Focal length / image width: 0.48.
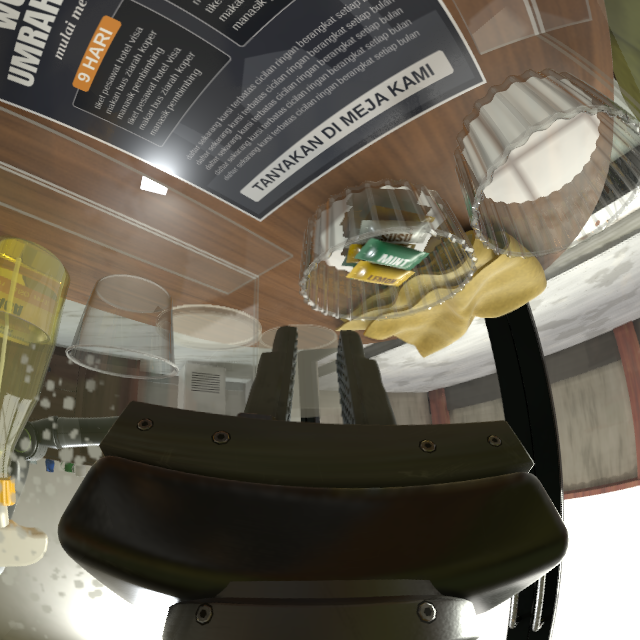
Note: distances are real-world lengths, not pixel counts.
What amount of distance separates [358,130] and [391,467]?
0.129 metres

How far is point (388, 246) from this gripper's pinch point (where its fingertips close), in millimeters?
65

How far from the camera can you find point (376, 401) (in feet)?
0.343

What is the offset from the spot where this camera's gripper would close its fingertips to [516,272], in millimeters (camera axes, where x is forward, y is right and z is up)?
(46, 159, 51)

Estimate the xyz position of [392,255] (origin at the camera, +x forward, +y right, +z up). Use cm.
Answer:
(16.1, 3.9, 3.5)

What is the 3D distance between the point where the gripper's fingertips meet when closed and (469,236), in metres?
0.122

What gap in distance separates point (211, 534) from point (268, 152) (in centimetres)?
14.2

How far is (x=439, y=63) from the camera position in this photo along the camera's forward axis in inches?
3.27

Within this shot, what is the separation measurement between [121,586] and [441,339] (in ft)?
1.107

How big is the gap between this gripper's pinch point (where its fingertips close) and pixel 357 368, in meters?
0.044

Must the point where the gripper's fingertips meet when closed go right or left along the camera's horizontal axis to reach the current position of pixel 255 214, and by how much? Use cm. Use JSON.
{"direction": "left", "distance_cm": 3.5}

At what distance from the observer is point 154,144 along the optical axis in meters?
0.109

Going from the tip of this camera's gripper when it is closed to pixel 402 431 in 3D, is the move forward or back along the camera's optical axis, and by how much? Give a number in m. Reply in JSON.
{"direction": "back", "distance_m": 0.090}

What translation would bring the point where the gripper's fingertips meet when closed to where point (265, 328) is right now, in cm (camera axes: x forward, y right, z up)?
(16.4, -5.7, 0.4)

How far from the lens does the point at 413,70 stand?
87 millimetres

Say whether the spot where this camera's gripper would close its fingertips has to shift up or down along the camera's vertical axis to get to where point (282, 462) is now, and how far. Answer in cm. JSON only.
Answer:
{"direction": "down", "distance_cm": 1.8}

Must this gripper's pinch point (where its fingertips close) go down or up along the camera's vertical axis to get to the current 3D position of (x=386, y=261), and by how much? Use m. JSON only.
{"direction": "up", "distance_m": 0.046}

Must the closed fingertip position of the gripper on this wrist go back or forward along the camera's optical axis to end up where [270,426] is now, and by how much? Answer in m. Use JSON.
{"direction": "back", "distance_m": 0.091}

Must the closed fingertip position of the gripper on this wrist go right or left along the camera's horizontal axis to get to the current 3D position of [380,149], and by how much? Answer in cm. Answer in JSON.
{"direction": "right", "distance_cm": 3.0}

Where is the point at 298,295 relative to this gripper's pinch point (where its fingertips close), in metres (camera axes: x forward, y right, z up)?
(0.098, -0.017, 0.034)
